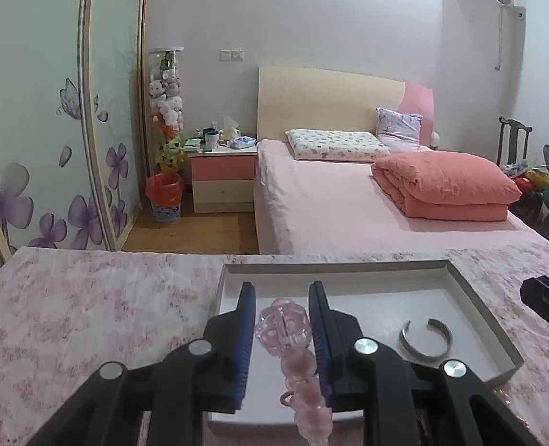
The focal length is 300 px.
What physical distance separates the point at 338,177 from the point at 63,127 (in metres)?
1.427

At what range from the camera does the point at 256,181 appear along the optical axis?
1.922 metres

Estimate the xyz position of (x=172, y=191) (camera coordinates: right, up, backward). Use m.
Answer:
(-0.679, 0.206, -1.881)

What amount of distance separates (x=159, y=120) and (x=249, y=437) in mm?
2076

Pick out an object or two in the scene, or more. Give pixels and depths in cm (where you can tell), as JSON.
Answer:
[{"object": "pink bead bracelet", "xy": [284, 326]}, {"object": "mirrored wardrobe", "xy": [19, 97]}, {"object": "shallow grey tray", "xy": [332, 266], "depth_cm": 37.6}, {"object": "bed", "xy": [332, 204], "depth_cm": 131.5}, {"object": "silver open bangle", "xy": [426, 338]}]

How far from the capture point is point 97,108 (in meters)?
1.280

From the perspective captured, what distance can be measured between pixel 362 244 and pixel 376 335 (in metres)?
0.775

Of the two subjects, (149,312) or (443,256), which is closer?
(149,312)

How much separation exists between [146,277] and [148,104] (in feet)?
6.432

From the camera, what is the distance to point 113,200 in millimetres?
1583

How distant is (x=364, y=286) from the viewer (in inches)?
14.84

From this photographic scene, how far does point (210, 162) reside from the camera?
1.922 metres

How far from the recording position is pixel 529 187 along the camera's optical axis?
65.61 inches

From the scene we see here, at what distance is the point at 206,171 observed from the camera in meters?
1.947

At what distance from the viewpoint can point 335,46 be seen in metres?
1.937

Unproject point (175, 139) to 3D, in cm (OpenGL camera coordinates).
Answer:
(-71.1, 59.2, -197.4)

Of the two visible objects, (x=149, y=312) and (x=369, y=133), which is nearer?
(x=149, y=312)

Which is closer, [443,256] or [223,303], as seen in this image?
[223,303]
